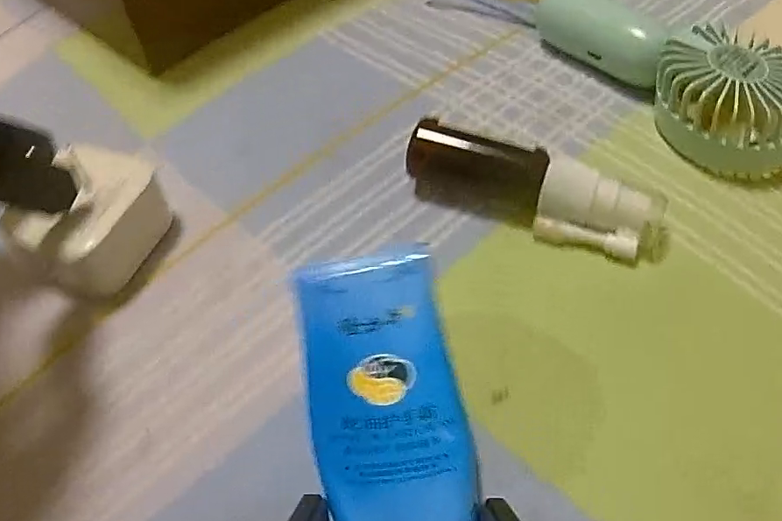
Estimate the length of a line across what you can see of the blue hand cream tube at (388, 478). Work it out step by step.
True span ≈ 3.4 cm
Endpoints: (324, 490), (475, 463)
Span in pixels = √((475 − 324)² + (490 − 463)²) = 153 px
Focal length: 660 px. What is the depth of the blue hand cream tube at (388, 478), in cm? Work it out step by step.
Depth = focal length × true span ÷ span in pixels = 660 × 3.4 ÷ 153 = 14.7 cm
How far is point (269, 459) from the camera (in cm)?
18.6
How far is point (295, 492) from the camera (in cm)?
18.0
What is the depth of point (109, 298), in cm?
22.1
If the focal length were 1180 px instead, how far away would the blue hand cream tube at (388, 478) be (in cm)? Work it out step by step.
Depth = focal length × true span ÷ span in pixels = 1180 × 3.4 ÷ 153 = 26.2 cm
